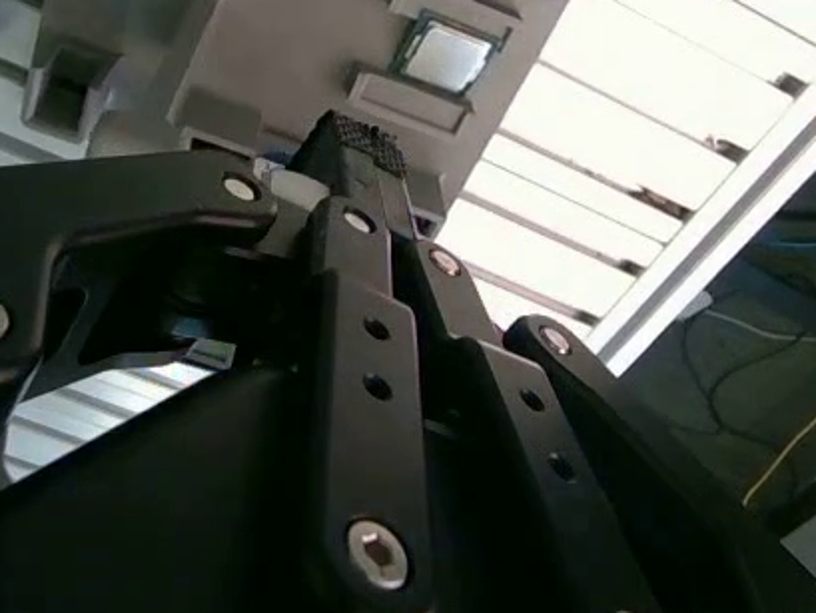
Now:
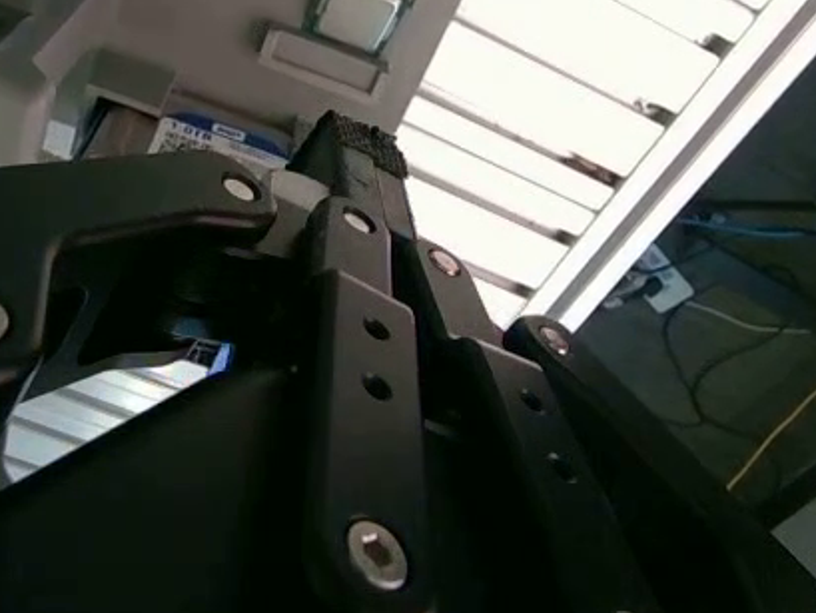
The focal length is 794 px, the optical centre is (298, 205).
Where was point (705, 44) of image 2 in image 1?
[778, 84]
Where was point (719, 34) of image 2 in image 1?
[792, 75]
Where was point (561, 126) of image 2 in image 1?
[633, 162]
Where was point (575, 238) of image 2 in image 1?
[642, 269]
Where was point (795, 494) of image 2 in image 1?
[810, 499]
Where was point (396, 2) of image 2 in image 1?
[485, 47]
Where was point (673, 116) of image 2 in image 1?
[744, 153]
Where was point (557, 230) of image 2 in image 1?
[624, 261]
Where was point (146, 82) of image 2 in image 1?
[236, 122]
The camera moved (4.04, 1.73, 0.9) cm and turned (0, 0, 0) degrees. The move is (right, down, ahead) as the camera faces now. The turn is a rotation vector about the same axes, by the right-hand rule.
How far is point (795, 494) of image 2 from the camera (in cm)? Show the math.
Match in image 1: (810, 499)
Lens distortion: too large to triangulate
Depth by eye ~ 167.7 cm
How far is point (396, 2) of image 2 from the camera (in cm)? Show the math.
Match in image 1: (485, 47)
Lens distortion: small
Without the rotation = (485, 47) rotated by (0, 0, 0) degrees = (485, 47)
Parallax in x = 485 - 396 = 89 px
Pixels from centre = 485 - 298 = 187 px
Depth = (focal length * move right - pixels from centre * move ahead) / parallax = (794 * 4.04 - 187 * 0.9) / 89 = (3207.76 - 168.3) / 89 = 3039.46 / 89 = 34.2 cm
